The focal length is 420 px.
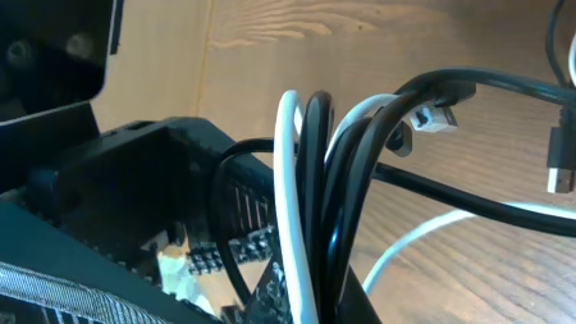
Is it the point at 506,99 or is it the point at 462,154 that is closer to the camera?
the point at 506,99

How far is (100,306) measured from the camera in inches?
3.57

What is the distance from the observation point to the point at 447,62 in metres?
0.282

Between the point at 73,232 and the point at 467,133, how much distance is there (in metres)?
0.228

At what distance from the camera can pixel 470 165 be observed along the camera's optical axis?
261 millimetres

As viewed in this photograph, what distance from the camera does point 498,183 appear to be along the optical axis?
0.796 ft

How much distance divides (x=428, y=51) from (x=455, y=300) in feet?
0.567

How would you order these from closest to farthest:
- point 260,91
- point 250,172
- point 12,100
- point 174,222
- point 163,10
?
point 12,100 < point 250,172 < point 174,222 < point 260,91 < point 163,10

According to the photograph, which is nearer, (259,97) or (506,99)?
(506,99)

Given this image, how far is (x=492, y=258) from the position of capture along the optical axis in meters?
0.244

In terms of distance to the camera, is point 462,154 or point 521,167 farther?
point 462,154

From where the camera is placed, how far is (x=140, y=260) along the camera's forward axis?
0.169m

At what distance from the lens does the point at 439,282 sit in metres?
0.279

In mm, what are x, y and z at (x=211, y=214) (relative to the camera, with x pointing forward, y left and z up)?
(168, 30, -21)

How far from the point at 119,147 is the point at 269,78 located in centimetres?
42.5

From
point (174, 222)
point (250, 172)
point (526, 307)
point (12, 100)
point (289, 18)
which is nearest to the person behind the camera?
point (12, 100)

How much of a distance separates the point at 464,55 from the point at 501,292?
149 mm

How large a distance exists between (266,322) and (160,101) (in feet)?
2.766

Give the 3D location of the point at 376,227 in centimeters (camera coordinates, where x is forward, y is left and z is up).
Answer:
(34.2, -7.3, -5.3)

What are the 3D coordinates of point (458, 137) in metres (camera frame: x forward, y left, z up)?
(0.270, -0.113, 0.016)

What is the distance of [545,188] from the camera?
21.7 centimetres

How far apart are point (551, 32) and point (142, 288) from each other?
0.236 meters

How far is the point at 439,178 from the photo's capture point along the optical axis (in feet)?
0.929
